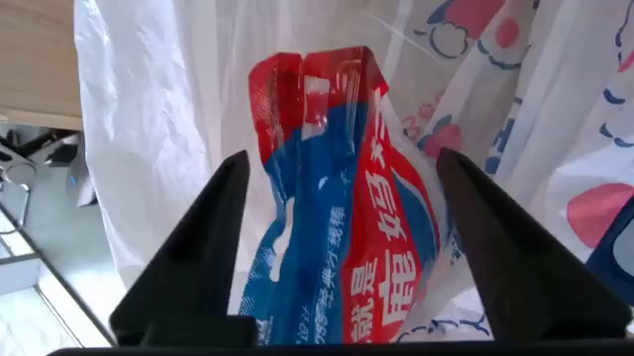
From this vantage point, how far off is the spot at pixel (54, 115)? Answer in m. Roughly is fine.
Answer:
It's about 0.44 m away.
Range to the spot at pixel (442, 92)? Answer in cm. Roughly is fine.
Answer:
The spot at pixel (442, 92) sits about 21 cm away.
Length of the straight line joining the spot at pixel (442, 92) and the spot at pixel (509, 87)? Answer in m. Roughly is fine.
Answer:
Around 0.04 m, point to point.
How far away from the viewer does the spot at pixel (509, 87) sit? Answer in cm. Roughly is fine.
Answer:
About 18 cm.
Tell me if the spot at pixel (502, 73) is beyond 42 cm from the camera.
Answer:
nope
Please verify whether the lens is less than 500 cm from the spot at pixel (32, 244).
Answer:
yep
